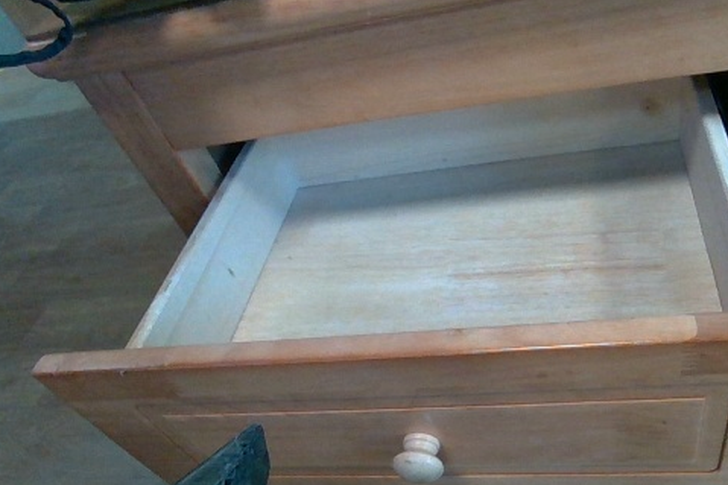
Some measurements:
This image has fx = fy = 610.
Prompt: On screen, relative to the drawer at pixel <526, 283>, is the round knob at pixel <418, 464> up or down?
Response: down

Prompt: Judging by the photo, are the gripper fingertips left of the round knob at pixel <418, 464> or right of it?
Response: right

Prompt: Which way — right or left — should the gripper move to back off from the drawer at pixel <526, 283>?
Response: left

